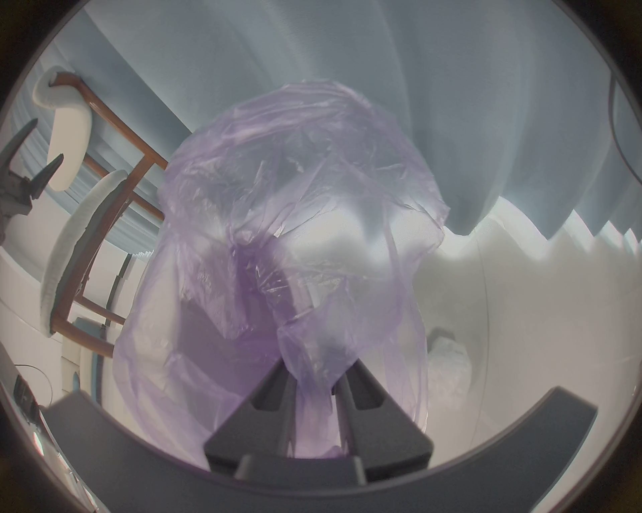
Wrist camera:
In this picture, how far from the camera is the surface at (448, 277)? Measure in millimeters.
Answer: Close to 267 millimeters.
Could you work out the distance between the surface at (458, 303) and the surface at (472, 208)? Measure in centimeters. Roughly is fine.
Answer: 16 centimeters
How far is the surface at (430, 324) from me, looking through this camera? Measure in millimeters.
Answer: I'd say 248 millimeters.
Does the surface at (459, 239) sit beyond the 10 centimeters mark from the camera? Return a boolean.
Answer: True
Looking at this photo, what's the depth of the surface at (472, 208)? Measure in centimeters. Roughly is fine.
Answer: Estimated at 20 centimeters.
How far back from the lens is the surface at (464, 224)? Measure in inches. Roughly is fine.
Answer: Estimated at 9 inches.
